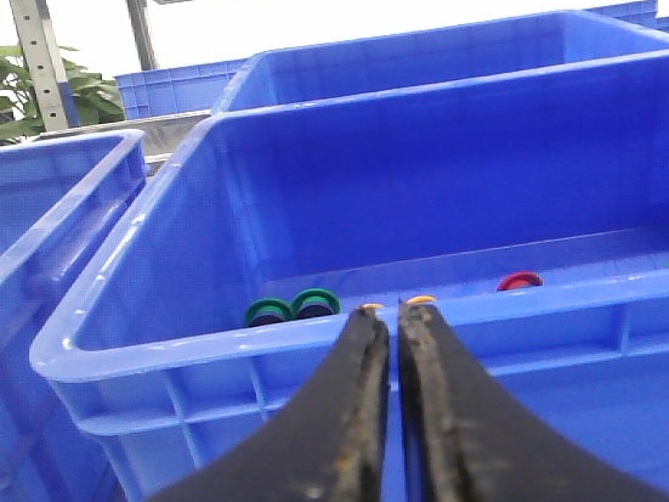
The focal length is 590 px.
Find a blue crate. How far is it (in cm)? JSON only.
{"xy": [366, 66], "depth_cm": 80.2}
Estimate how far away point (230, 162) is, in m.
0.49
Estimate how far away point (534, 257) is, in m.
0.53
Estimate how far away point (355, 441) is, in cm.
6.8
